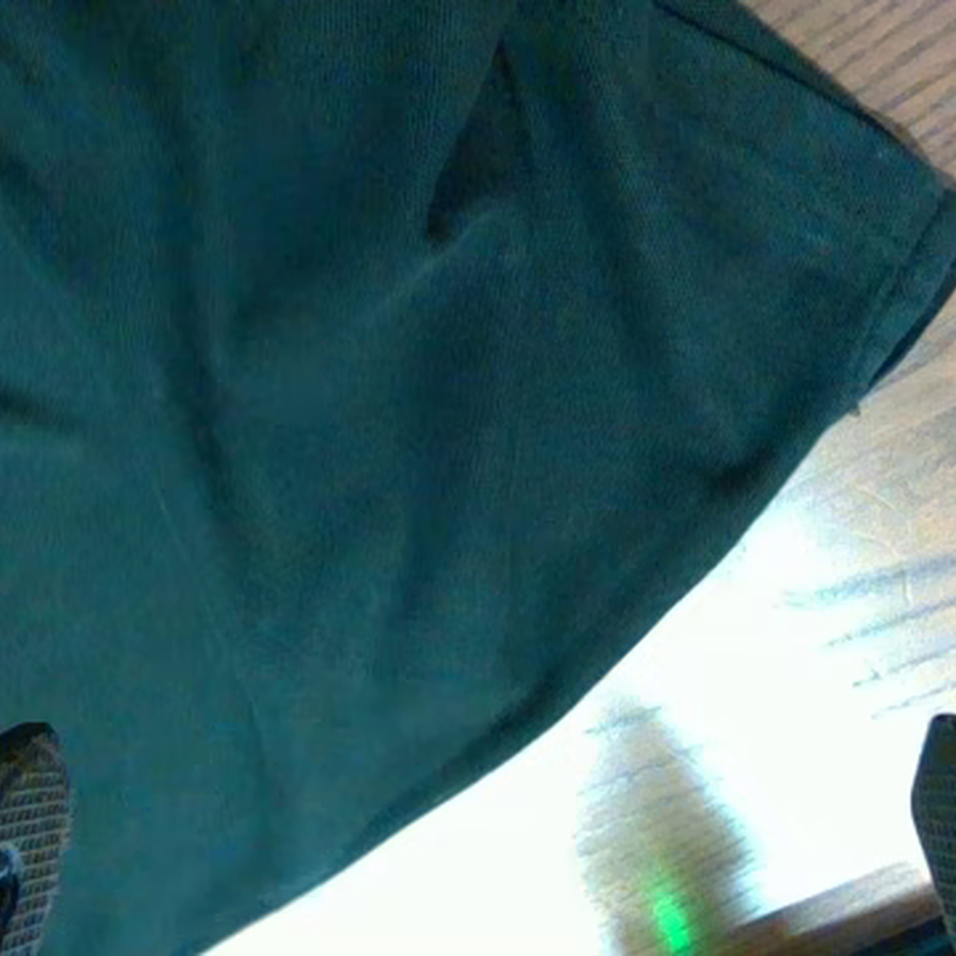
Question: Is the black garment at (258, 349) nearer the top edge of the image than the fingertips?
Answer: Yes.

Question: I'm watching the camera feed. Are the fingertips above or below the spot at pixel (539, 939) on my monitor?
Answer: The fingertips appear above the spot at pixel (539, 939) in the camera image.

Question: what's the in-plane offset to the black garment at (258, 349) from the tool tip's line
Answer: Needs 4.9 centimeters left and 1.8 centimeters up to point at the black garment at (258, 349).

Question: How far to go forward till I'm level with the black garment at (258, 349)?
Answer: Still 10.9 centimeters.

